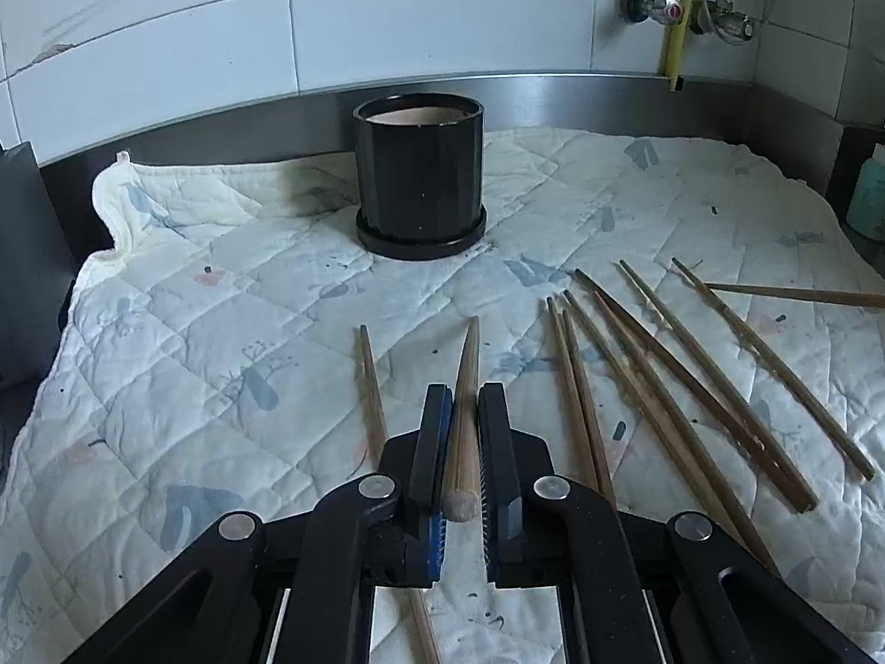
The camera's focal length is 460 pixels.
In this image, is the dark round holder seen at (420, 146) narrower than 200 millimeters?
Yes
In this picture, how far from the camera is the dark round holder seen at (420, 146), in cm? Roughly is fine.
Roughly 32 centimeters.
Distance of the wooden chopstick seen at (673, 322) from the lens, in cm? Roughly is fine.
Close to 30 centimeters.
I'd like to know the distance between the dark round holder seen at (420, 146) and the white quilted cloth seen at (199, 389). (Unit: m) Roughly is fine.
0.22 meters
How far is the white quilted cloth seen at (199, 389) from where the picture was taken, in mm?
Estimated at 246 millimeters.
